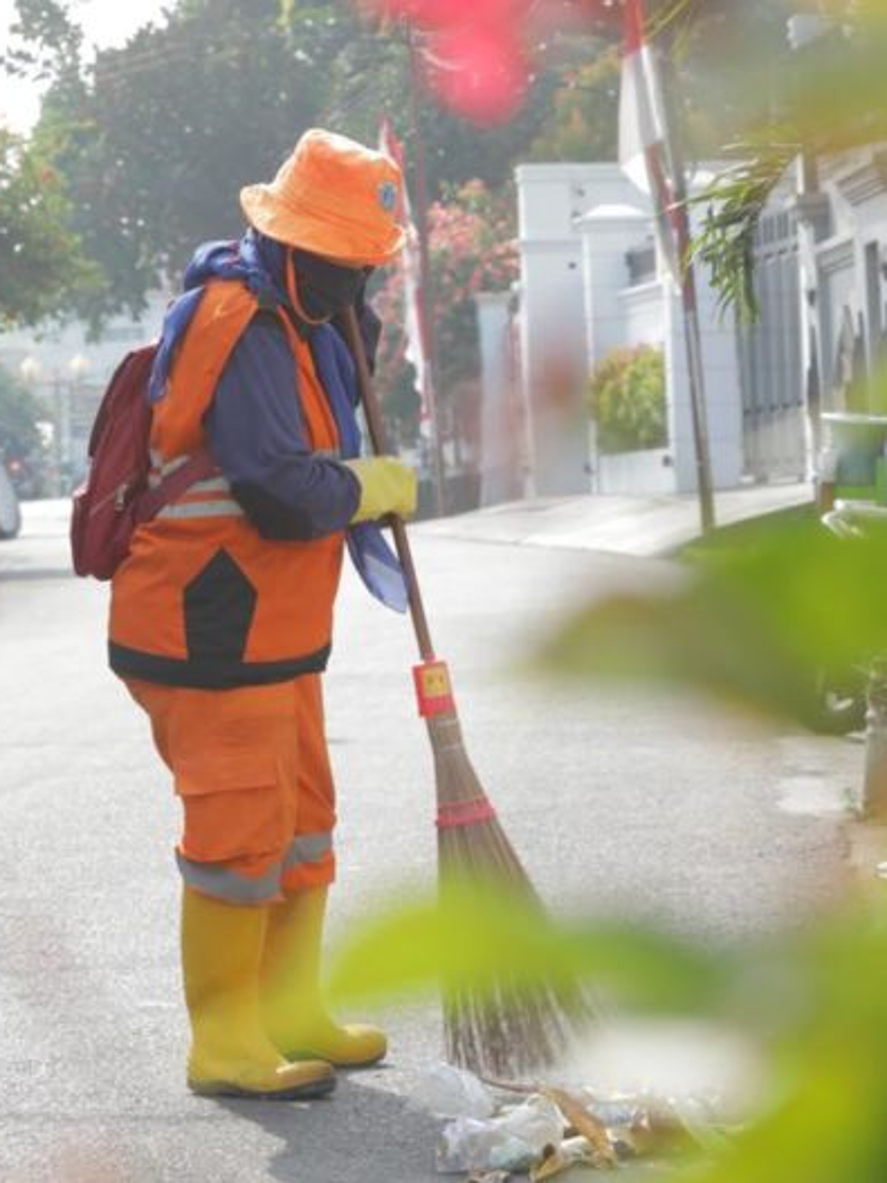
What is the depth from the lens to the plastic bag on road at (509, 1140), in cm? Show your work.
Edges: (437, 1155), (565, 1123)
Physical size across the view ≈ 19.6 cm
Size in the image = √((565 - 437)² + (1155 - 1123)²) = 132 px
Focal length ≈ 3080 px
Distance = focal length · physical size / size in the image = 3080 · 19.6 / 132 = 457.3 cm
